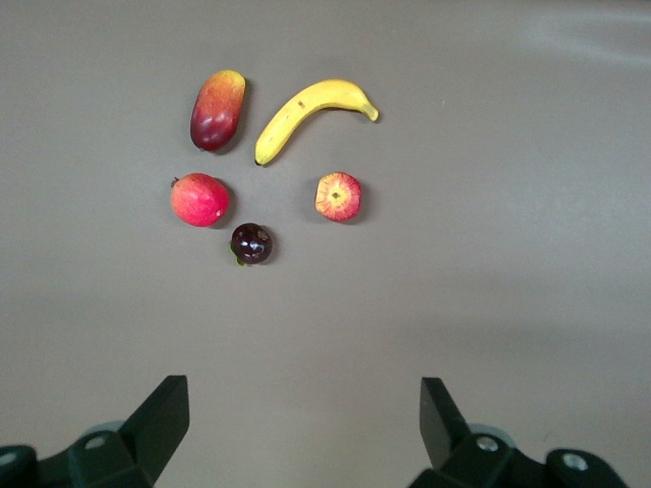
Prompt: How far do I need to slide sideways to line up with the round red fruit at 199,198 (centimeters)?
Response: Left: 17.1 centimetres.

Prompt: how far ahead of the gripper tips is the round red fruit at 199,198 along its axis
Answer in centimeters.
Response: 39.8 centimetres.

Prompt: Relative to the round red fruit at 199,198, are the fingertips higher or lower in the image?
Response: Lower.

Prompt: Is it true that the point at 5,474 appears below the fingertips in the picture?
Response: Yes.

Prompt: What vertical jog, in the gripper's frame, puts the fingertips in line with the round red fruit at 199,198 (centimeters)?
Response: Up: 9.7 centimetres.

